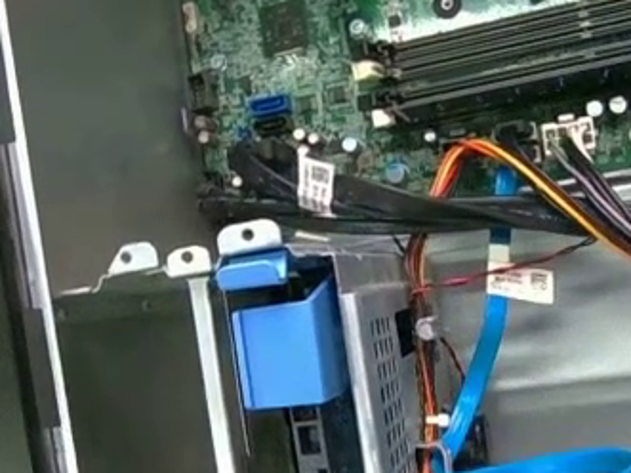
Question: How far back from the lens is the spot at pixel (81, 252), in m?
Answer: 0.242 m

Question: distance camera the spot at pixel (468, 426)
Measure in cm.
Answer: 26.2 cm

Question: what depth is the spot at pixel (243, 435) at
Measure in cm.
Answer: 20.3 cm

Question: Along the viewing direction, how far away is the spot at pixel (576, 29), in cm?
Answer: 30.0 cm

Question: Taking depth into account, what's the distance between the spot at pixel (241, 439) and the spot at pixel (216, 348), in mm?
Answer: 26 mm

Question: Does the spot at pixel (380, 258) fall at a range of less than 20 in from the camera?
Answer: yes

